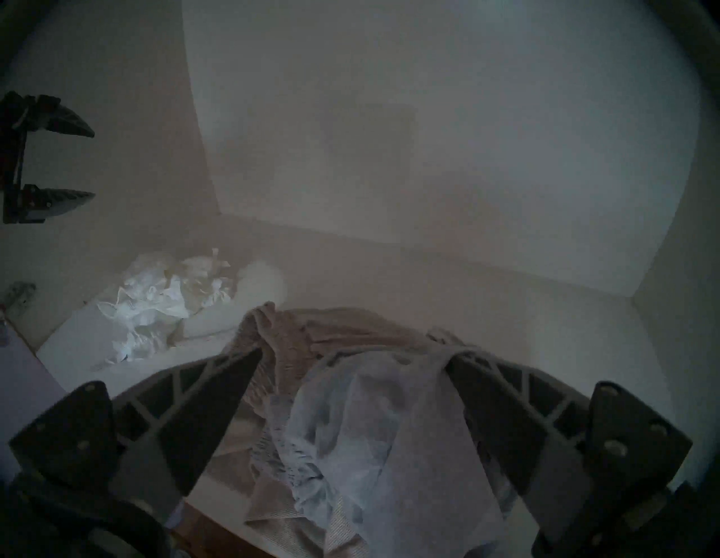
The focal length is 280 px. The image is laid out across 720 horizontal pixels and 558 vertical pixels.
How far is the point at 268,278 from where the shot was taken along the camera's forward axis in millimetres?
482

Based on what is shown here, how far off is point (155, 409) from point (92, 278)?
1.856 feet

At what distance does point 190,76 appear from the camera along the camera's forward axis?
0.497 metres

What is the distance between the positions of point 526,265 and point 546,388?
503 mm

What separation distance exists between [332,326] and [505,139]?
38.0cm

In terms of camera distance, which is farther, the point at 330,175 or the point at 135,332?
the point at 330,175

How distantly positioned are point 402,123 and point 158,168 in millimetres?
488

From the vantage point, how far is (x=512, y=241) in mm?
477

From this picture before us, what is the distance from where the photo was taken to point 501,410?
7.3cm

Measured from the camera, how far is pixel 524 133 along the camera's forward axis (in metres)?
0.375

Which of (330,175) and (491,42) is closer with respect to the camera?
(491,42)

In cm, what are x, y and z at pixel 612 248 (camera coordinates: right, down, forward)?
(45.1, -4.7, 41.1)

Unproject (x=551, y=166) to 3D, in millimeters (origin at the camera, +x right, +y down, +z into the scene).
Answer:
(304, -170, 386)

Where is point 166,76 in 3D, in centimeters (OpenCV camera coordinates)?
(-37.7, -39.6, 45.2)

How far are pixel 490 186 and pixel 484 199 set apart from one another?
25 millimetres

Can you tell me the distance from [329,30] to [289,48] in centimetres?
7.9

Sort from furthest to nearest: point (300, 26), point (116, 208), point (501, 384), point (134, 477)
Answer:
1. point (116, 208)
2. point (300, 26)
3. point (501, 384)
4. point (134, 477)

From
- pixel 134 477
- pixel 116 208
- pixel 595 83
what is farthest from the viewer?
pixel 116 208

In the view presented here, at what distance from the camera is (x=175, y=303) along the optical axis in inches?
15.19

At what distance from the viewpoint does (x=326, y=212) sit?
0.587 m

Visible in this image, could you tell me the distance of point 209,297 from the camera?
41.6 cm

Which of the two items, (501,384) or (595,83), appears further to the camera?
(595,83)

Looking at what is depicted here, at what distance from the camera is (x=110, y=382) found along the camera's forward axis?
30.1cm
